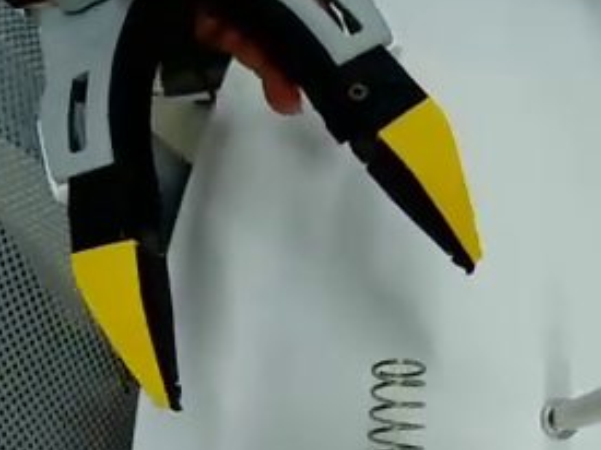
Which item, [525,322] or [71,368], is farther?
[71,368]

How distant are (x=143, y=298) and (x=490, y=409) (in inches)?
5.31

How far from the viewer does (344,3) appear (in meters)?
0.13

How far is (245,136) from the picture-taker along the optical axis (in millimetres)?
254

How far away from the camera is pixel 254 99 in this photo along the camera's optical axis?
10.57 inches

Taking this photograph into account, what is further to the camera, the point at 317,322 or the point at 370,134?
the point at 317,322

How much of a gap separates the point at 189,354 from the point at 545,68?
0.862ft

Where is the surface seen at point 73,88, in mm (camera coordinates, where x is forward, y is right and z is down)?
(126, -70, -44)

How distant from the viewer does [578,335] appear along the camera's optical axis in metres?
0.17

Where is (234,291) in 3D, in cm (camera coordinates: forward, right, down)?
(20.6, -3.0, 2.9)

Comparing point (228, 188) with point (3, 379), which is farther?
point (228, 188)

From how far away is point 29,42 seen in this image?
0.19 meters

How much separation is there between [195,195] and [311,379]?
0.375ft

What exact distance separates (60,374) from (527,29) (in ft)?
1.16

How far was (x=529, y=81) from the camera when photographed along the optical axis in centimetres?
24.8

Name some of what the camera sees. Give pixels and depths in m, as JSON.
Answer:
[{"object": "upright bare metal pin", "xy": [595, 405], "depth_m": 0.112}, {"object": "loose spring", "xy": [396, 435], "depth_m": 0.162}]

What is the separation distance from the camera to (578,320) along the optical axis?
0.17m

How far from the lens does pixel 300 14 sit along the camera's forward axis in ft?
0.43
